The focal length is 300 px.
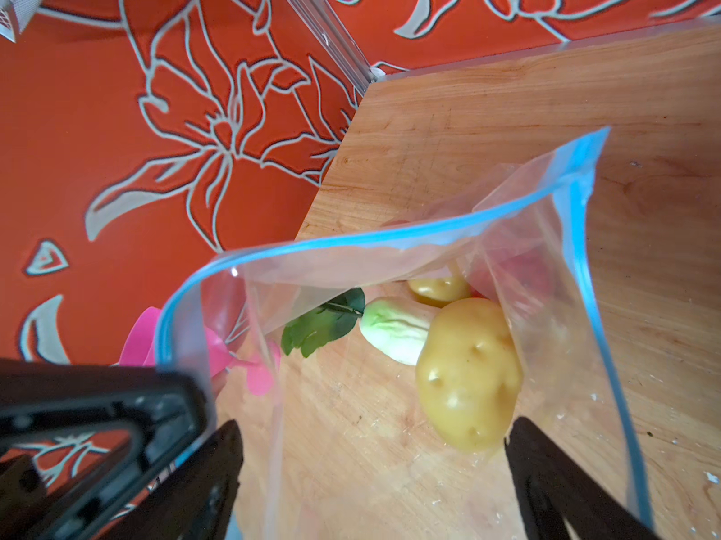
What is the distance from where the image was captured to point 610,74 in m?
0.283

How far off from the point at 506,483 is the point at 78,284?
0.533m

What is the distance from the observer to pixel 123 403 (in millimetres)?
77

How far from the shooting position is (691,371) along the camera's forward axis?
19.1 cm

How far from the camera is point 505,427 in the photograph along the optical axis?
7.66 inches

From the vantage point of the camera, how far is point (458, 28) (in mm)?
404

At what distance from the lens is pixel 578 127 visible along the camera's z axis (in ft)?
0.941

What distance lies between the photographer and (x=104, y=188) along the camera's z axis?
405 mm

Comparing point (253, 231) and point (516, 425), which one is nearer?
point (516, 425)

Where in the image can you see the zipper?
(327, 243)

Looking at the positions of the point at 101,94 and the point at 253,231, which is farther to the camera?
the point at 253,231

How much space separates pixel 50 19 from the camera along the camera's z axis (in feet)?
1.103

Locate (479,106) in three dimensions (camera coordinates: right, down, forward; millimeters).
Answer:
(154, -197, 374)

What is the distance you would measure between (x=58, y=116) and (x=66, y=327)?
24.6 centimetres

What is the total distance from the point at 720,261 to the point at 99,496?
34.0 cm

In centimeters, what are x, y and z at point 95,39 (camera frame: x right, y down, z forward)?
(-30.7, -25.2, 36.2)

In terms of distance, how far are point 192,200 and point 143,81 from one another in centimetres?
15.0

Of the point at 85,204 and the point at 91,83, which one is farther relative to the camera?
the point at 85,204
